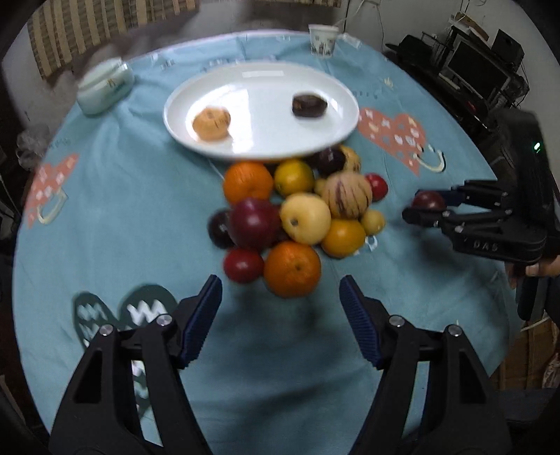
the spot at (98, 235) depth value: 173mm
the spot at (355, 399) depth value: 128mm
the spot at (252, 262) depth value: 159mm
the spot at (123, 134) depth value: 240mm
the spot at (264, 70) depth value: 298mm
